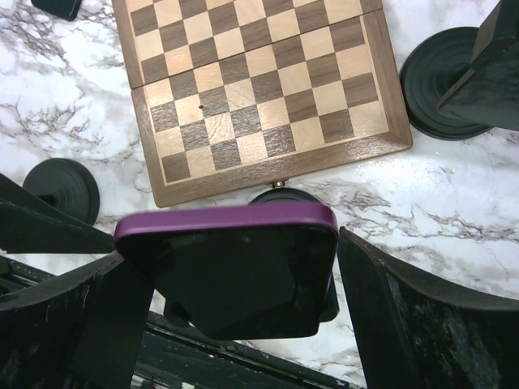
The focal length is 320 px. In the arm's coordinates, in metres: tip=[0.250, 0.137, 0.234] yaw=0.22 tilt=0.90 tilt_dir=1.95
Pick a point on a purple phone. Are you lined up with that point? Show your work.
Purple phone: at (242, 271)
Where the gripper would land if it went straight down: (248, 238)
Gap right in the image ≈ 0.003 m
Gap up in the image ≈ -0.010 m
Image right, in the arm's axes = (cos(yaw), sin(yaw)) = (cos(0.22), sin(0.22)) = (0.976, 0.218)
Image up, in the arm's axes = (-sin(yaw), cos(yaw)) = (-0.218, 0.976)
Move = gap right × image right + gap up × image up = 0.003 × (0.976, 0.218) + (-0.010) × (-0.218, 0.976) = (0.005, -0.009) m
Goal = tip + move = (0.250, 0.137) + (0.005, -0.009) = (0.255, 0.128) m
Distance to move = √(0.005² + (-0.009)²) = 0.010 m
Lined up (within 0.02 m)? 0.010 < 0.02, so yes
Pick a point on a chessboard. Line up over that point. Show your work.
Chessboard: at (255, 92)
Where the gripper would land if it went straight down: (248, 238)
Gap right in the image ≈ -0.039 m, ignoring height (the point only appears right of the landing spot because of the viewpoint)
Gap up in the image ≈ 0.133 m
Image right, in the arm's axes = (cos(yaw), sin(yaw)) = (cos(0.22), sin(0.22)) = (0.976, 0.218)
Image up, in the arm's axes = (-sin(yaw), cos(yaw)) = (-0.218, 0.976)
Move = gap right × image right + gap up × image up = -0.039 × (0.976, 0.218) + 0.133 × (-0.218, 0.976) = (-0.067, 0.121) m
Goal = tip + move = (0.250, 0.137) + (-0.067, 0.121) = (0.183, 0.258) m
Distance to move = √((-0.067)² + 0.121²) = 0.138 m
Lined up already (within 0.02 m)? 0.138 ≥ 0.02, so no
